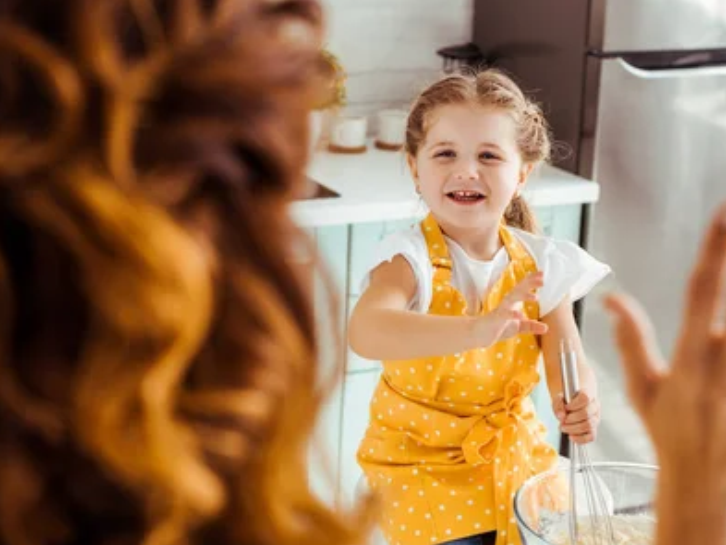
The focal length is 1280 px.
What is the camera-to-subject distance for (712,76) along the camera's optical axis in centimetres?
294

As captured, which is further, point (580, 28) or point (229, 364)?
point (580, 28)

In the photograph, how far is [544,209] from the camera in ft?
9.24

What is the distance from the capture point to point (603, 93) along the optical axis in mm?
2836

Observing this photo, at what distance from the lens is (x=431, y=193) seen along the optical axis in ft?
6.31

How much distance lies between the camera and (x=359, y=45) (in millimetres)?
3136

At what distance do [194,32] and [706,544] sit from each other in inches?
15.9

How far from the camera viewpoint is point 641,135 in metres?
2.90

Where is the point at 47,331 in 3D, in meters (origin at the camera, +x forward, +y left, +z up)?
(0.58, 0.14, -0.03)

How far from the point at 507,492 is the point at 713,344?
47.2 inches

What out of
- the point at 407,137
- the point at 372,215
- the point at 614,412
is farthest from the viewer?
the point at 614,412

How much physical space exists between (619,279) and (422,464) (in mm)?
1172

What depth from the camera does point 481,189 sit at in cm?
191

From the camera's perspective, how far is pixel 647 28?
2.84 metres

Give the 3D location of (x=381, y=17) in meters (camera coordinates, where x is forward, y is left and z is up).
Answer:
(3.15, -0.05, 0.63)

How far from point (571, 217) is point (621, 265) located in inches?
7.1

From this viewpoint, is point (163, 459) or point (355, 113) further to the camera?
point (355, 113)

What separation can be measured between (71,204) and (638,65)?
2.49 meters

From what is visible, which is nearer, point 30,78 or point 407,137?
point 30,78

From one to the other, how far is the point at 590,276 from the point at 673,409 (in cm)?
129

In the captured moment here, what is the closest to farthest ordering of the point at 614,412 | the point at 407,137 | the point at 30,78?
the point at 30,78
the point at 407,137
the point at 614,412

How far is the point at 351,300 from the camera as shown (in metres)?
2.59

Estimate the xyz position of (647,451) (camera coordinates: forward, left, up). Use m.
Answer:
(3.19, -0.71, -0.45)
